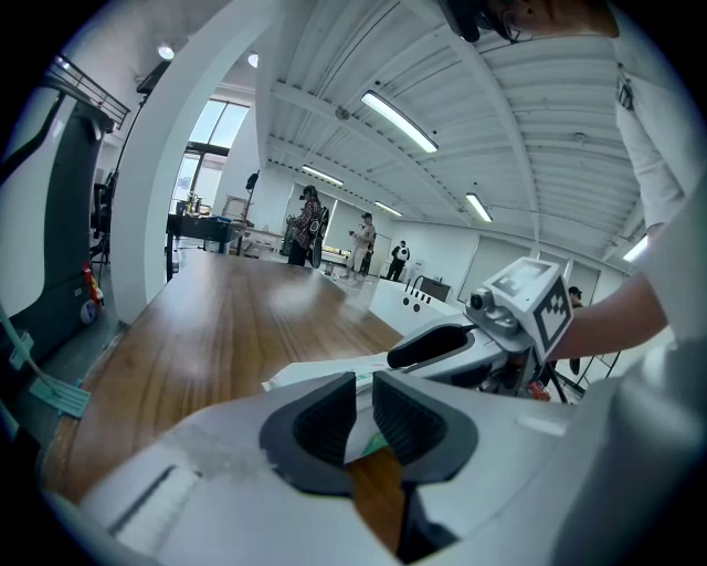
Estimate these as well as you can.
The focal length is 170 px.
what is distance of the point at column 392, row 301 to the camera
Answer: Around 2.464 m
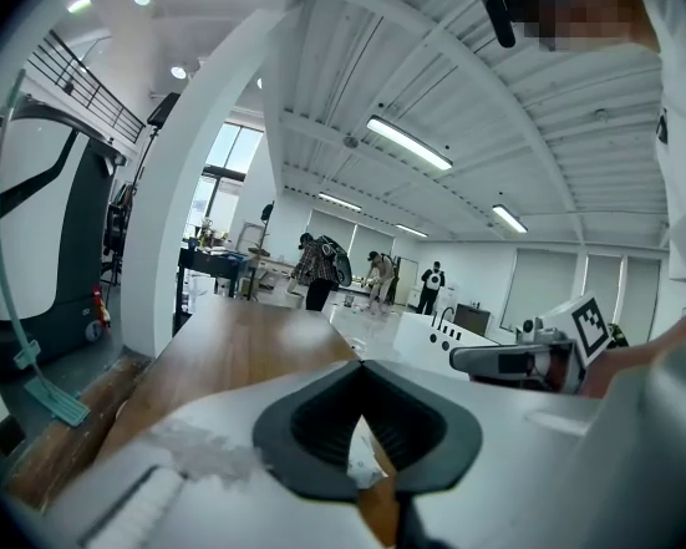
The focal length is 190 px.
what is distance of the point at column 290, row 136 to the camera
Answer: Around 2.769 m
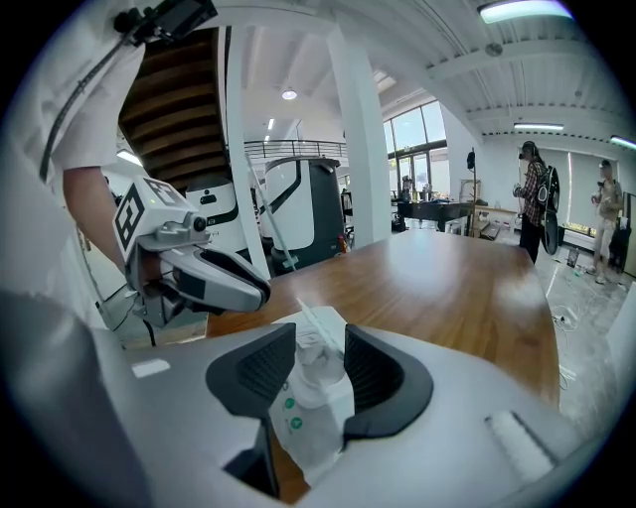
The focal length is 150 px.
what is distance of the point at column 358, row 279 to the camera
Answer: Around 0.373 m
